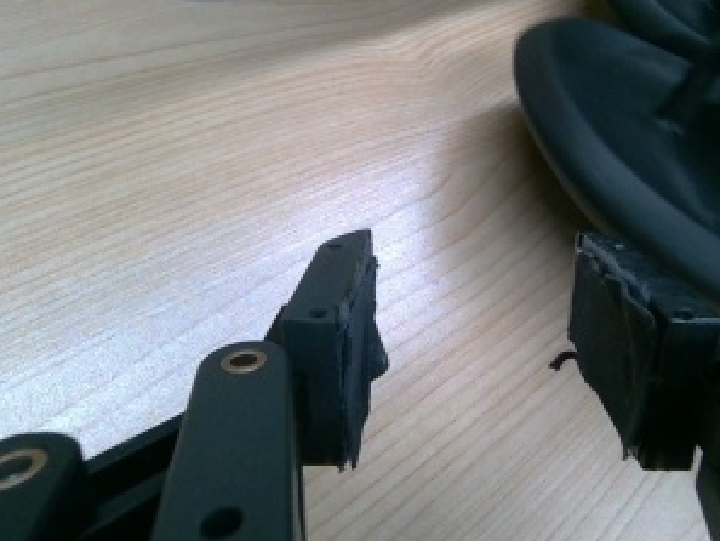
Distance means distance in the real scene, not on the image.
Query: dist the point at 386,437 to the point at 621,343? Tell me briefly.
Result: 84 mm or so.
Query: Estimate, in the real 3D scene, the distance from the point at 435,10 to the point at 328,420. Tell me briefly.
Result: Estimated: 190 mm.
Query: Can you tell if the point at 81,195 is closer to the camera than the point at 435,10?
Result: Yes.
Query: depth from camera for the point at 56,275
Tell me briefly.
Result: Around 148 mm.
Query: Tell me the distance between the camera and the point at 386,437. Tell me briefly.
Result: About 148 mm from the camera.
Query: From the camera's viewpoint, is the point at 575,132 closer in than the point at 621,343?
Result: No.
